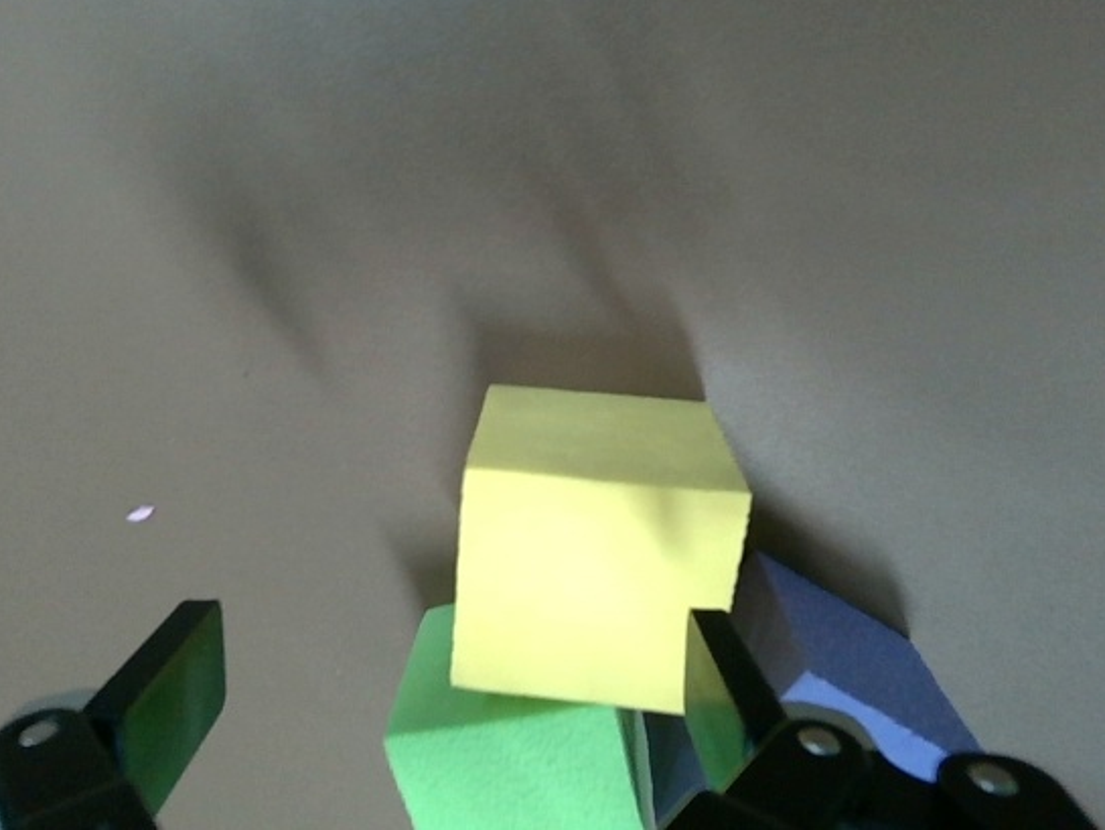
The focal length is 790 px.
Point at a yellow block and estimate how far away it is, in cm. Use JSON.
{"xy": [605, 500], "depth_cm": 17.7}
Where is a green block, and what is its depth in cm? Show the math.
Position in the image: (483, 759)
Edges: (392, 717), (639, 717)
Span in the image = 639 - 392 = 247 px
Actual span: about 6.6 cm
Depth = focal length * actual span / span in the image = 790 * 6.6 / 247 = 21.1 cm
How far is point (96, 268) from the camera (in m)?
0.235
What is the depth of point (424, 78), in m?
0.212
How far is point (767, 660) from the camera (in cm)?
20.0
